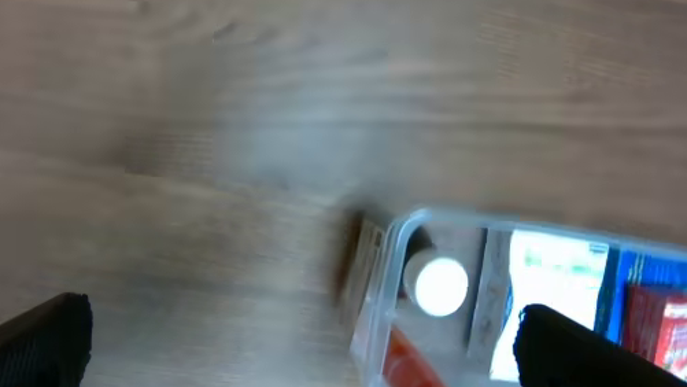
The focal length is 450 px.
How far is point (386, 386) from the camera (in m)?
0.266
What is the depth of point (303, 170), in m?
0.338
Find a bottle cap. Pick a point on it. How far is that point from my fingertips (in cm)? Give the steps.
Where the fingertips would meet: pixel (297, 319), depth ≈ 9.5 cm
Bottle cap: pixel (439, 284), depth ≈ 23.4 cm
Ahead = object depth - fingertip depth = 23.4 - 9.5 = 13.9 cm
Right of the fingertips ≈ 7.3 cm
Down from the fingertips ≈ 3.1 cm
Distance = √(ahead² + right² + down²) = √(13.9² + 7.3² + 3.1²) = 16.0 cm
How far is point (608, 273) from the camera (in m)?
0.334
